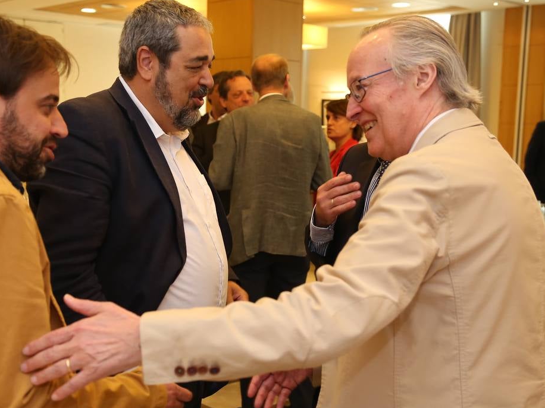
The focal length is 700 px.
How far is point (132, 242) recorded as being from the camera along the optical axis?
1751 mm

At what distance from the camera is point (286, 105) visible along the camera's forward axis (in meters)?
3.98

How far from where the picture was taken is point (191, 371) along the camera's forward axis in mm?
1174

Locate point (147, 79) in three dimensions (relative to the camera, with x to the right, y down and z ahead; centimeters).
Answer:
(-35, -35, 195)

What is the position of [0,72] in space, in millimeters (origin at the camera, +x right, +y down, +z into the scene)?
(-468, -227, 1192)

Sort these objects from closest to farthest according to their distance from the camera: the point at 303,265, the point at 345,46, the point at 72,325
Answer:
1. the point at 72,325
2. the point at 303,265
3. the point at 345,46

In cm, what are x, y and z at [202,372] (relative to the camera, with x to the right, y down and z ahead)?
(-12, 29, 117)

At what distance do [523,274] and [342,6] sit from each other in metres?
10.5

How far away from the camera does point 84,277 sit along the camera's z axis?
5.43 feet

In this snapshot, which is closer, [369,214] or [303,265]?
[369,214]

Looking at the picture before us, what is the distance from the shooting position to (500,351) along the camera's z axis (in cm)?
132

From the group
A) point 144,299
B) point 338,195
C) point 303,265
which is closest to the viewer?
point 144,299

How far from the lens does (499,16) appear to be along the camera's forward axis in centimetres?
1131

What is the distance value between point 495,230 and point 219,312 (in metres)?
0.53

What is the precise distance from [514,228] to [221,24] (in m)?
5.50

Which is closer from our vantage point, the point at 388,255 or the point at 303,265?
the point at 388,255

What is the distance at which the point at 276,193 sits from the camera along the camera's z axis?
387 cm

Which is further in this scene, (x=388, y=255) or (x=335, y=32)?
(x=335, y=32)

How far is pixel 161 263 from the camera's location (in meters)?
1.75

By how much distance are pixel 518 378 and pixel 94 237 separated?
39.0 inches

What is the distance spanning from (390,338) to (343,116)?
3.05m

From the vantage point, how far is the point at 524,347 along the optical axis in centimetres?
135

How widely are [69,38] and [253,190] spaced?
10369mm
